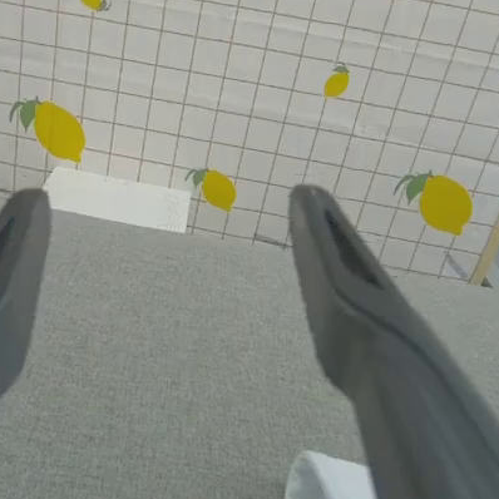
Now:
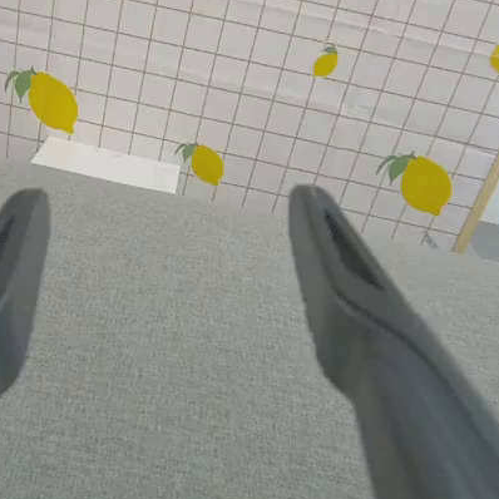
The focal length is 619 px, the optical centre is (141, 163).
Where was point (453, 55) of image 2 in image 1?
[468, 70]
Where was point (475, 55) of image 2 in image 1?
[491, 70]
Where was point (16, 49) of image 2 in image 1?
[20, 79]
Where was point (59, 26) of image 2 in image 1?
[63, 55]
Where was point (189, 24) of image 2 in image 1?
[195, 48]
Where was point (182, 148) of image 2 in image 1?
[192, 174]
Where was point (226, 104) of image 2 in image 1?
[236, 128]
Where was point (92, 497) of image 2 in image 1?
out of view
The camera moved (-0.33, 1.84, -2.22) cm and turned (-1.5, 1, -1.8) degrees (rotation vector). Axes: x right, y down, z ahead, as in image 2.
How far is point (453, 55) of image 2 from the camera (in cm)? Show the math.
Match in image 1: (468, 70)
Lens distortion: small
Without the rotation = (468, 70) rotated by (1.5, -1, 1.8) degrees = (459, 64)
Disparity in y = 64 - 55 = 9 px, too small to triangulate
Depth: about 86.2 cm
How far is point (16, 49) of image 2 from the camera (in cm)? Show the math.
Match in image 1: (20, 79)
Lens distortion: small
Without the rotation = (20, 79) rotated by (1.5, -1, 1.8) degrees = (11, 58)
Disparity in y = 58 - 49 = 9 px, too small to triangulate
Depth: about 94.6 cm
